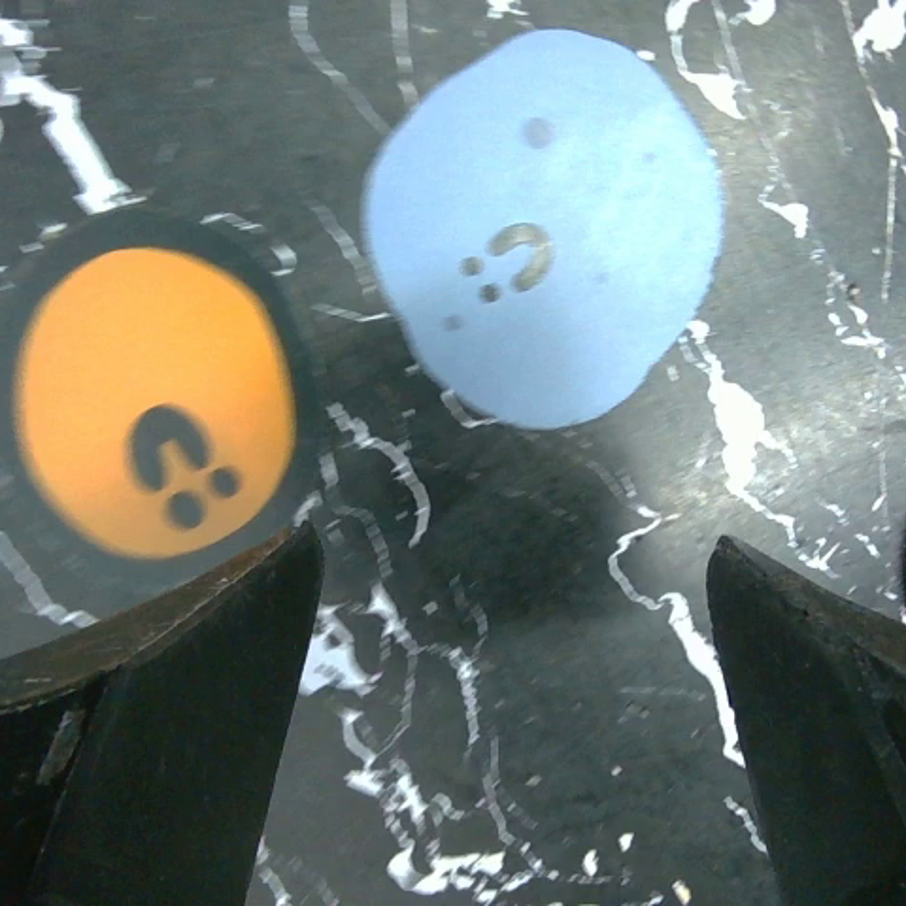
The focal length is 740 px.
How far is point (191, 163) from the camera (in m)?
0.17
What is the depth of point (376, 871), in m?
0.20
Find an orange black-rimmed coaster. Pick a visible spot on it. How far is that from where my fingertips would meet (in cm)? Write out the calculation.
Where the fingertips would meet: pixel (509, 552), depth: about 14.9 cm
Orange black-rimmed coaster: pixel (157, 410), depth: about 17.8 cm
Forward = object depth - fingertip depth = 17.8 - 14.9 = 2.9 cm
Right of the fingertips: about -8.6 cm
Down from the fingertips: about -3.0 cm
Total distance = sqrt(forward^2 + right^2 + down^2) = sqrt(2.9^2 + (-8.6)^2 + (-3.0)^2) = 9.6 cm
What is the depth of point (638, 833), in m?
0.21
